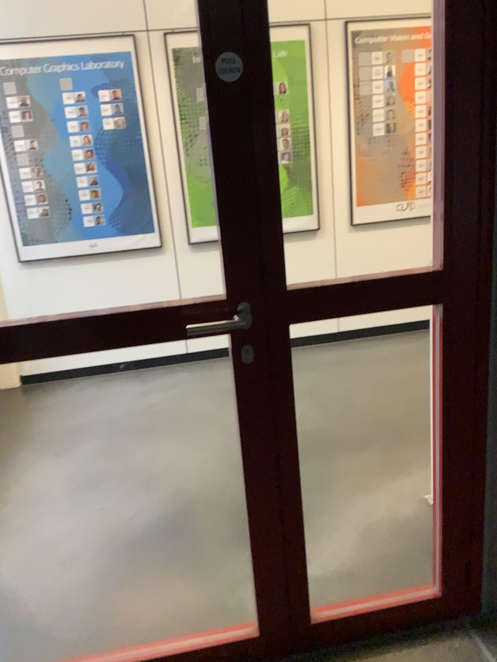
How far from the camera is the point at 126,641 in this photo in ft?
6.30

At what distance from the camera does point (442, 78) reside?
4.59 feet

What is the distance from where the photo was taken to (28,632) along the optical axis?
6.46ft

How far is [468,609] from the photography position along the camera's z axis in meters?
1.84

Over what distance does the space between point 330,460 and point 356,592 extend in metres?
0.91

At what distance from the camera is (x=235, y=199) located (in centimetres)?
138

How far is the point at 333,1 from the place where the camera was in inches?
151

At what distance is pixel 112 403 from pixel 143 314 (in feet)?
8.13

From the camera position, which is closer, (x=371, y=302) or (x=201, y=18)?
(x=201, y=18)

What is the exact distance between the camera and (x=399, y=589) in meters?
2.01

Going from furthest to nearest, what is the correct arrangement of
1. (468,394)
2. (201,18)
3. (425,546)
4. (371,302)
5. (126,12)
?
(126,12) > (425,546) > (468,394) > (371,302) > (201,18)

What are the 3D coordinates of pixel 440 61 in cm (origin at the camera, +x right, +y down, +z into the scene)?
(44, -62, 139)

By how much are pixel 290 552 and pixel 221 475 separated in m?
1.20

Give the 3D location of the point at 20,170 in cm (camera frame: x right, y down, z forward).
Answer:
(-141, -100, 376)

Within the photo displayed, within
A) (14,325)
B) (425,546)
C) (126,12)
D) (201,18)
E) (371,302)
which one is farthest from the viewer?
(126,12)

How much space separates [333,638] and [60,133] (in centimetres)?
320

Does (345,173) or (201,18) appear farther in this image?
(345,173)

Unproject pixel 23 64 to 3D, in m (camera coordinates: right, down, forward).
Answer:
(-1.35, -1.59, 3.61)

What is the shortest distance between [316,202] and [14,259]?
2.03m

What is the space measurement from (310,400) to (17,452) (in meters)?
1.65

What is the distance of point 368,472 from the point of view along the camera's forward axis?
2.75 metres

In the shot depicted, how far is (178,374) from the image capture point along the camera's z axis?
13.7 ft

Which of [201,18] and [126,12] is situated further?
[126,12]
